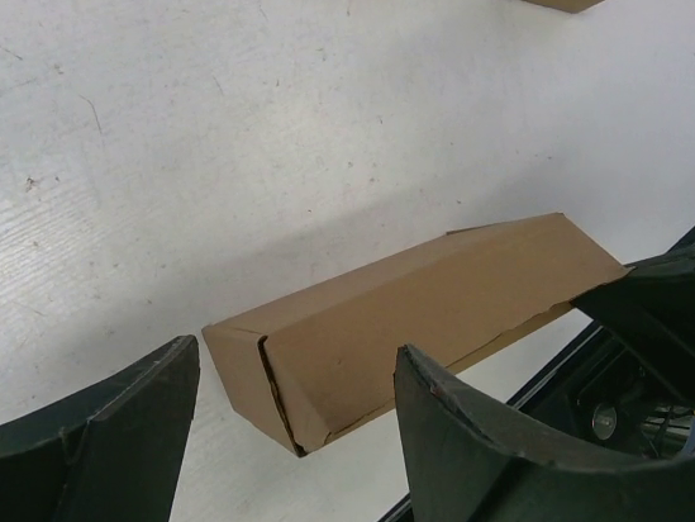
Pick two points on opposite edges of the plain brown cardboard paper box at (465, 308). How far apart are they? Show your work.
Real size ≈ 20.3 cm
Opposite edges: (230, 400), (607, 253)
Size in pixels = √((607 − 230)² + (400 − 253)²) = 405 px
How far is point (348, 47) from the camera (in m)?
0.306
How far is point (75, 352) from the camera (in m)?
0.241
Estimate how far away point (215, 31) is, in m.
0.270
